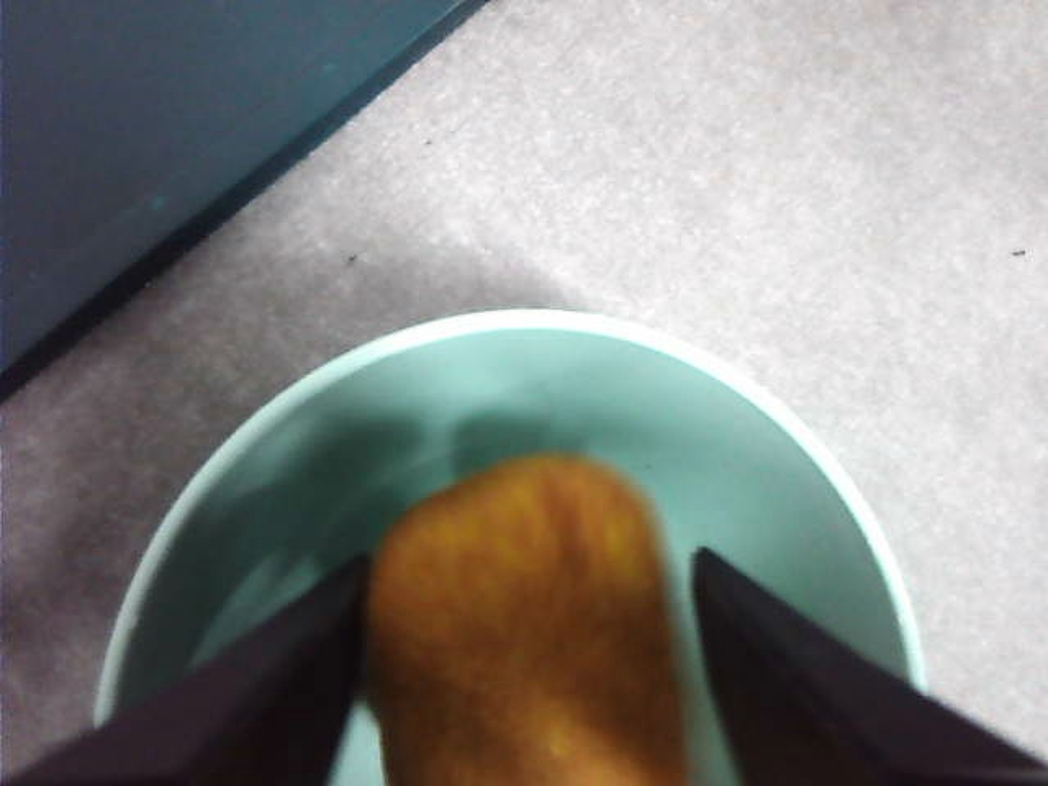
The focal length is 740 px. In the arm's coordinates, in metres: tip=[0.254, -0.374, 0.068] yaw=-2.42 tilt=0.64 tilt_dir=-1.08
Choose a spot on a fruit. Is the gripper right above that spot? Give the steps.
Fruit: at (524, 657)
Where the gripper would land: (542, 572)
Offset right in the image ≈ -0.006 m
Offset up in the image ≈ -0.012 m
Image right, in the arm's axes = (cos(yaw), sin(yaw)) = (cos(-2.42), sin(-2.42)) = (-0.751, -0.661)
Image up, in the arm's axes = (-sin(yaw), cos(yaw)) = (0.661, -0.751)
Move = offset right × image right + offset up × image up = -0.006 × (-0.751, -0.661) + (-0.012) × (0.661, -0.751) = (-0.003, 0.013) m
Target = tip + move = (0.254, -0.374) + (-0.003, 0.013) = (0.251, -0.361) m
Length of the move = √((-0.003)² + 0.013²) = 0.013 m
Lined up (within 0.02 m)? 0.013 < 0.02, so yes
